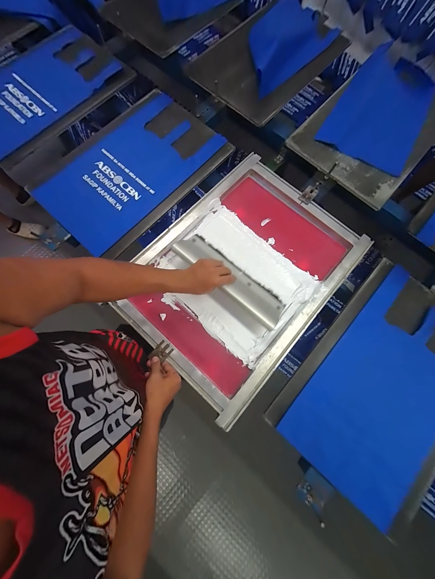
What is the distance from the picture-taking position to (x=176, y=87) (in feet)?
2.912

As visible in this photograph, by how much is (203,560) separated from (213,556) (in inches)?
2.23

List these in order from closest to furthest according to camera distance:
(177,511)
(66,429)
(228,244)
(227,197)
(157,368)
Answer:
1. (66,429)
2. (157,368)
3. (228,244)
4. (227,197)
5. (177,511)

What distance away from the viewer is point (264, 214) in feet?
2.084

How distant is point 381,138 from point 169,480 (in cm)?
200.5

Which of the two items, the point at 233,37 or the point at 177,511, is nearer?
the point at 233,37

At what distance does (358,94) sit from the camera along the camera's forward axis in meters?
0.720

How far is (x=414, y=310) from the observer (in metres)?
0.580

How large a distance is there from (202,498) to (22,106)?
2.064m

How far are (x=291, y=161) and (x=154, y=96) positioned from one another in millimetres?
592

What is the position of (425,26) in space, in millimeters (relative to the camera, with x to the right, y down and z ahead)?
(1301, -1653, 1235)

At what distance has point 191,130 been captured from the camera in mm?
695

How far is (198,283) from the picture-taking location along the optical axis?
455 mm

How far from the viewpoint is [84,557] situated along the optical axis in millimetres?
180

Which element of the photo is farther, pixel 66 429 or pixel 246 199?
pixel 246 199

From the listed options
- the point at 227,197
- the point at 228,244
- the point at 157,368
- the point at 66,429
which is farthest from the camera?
the point at 227,197

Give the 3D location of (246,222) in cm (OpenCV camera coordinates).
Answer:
(9.4, -21.5, 63.1)

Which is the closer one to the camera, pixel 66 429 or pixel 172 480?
pixel 66 429

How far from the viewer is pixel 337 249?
1.981 ft

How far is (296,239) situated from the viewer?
2.008 feet

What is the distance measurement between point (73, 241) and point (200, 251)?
42.9cm

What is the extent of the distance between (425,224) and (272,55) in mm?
756

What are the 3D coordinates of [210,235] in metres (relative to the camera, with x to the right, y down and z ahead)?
(-0.020, -0.162, 0.596)
